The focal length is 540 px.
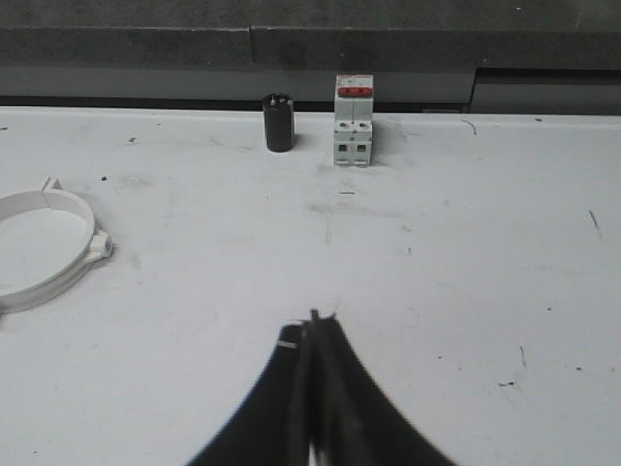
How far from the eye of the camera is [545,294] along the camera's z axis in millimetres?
410

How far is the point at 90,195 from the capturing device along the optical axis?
0.505 metres

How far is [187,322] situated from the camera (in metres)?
0.401

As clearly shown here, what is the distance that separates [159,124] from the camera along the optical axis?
58.2 cm

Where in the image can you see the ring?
(22, 252)

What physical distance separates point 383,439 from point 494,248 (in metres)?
0.396

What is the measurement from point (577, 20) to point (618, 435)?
0.371 m

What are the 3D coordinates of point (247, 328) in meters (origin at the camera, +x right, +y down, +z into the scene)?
(-0.046, 0.069, 0.396)

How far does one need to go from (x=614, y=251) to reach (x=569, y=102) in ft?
0.653

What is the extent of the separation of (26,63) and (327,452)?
0.621 m

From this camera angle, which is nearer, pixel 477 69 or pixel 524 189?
pixel 524 189

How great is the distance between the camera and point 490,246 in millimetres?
445

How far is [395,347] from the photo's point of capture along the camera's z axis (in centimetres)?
38.2

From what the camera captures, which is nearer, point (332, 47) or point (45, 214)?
point (45, 214)

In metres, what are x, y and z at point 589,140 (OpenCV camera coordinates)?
(0.274, -0.092, 0.542)

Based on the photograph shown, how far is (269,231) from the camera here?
46.4 centimetres

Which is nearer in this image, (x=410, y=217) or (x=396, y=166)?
(x=410, y=217)

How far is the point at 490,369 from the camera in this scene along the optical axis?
1.210 ft
